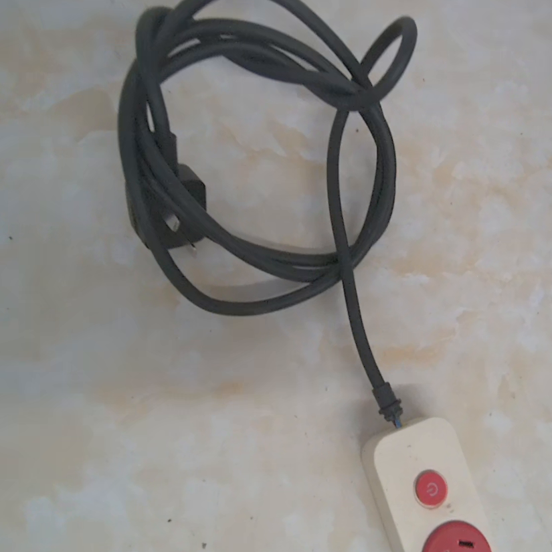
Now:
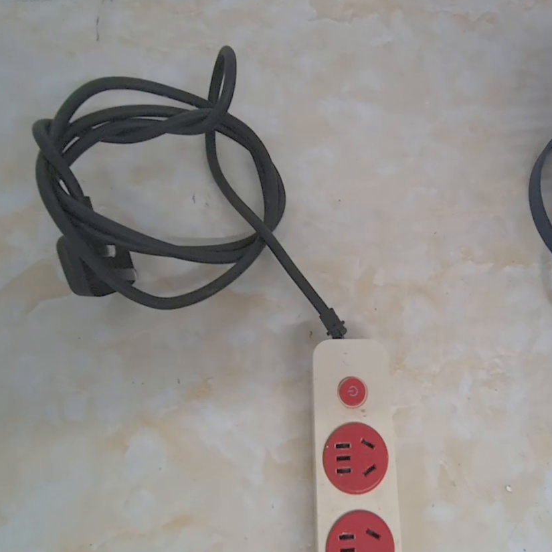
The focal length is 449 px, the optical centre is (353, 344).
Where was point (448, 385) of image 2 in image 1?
[518, 295]
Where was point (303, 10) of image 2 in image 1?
out of view
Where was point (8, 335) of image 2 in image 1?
[52, 162]
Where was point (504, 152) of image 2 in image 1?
out of view
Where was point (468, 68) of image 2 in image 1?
out of view
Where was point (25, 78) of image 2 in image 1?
out of view
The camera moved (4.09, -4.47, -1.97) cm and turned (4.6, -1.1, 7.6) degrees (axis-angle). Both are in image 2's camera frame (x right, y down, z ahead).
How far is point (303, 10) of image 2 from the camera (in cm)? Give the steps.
Match in image 1: out of view, so can't triangulate
Depth ≈ 36.4 cm
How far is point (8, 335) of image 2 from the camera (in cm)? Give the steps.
Match in image 1: (52, 162)
Lens distortion: small, but non-square pixels can throw off triangulation
Depth ≈ 26.8 cm
